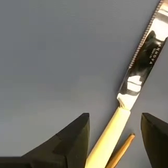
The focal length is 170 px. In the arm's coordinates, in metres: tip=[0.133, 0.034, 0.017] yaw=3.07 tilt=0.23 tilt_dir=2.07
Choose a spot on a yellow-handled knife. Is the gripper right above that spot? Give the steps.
Yellow-handled knife: pixel (138, 86)
Going straight down, the gripper lands at: (111, 94)
Gap right in the picture ≈ 0.021 m
Gap up in the picture ≈ 0.006 m
Picture right, in the arm's axes = (cos(yaw), sin(yaw)) = (cos(3.07), sin(3.07)) = (-0.997, 0.072)
Picture up, in the arm's axes = (-sin(yaw), cos(yaw)) = (-0.072, -0.997)
Move = gap right × picture right + gap up × picture up = 0.021 × (-0.997, 0.072) + 0.006 × (-0.072, -0.997) = (-0.021, -0.004) m
Goal = tip + move = (0.133, 0.034) + (-0.021, -0.004) = (0.112, 0.030) m
Distance to move = √((-0.021)² + (-0.004)²) = 0.021 m
Lined up (within 0.02 m)? 0.021 ≥ 0.02, so no
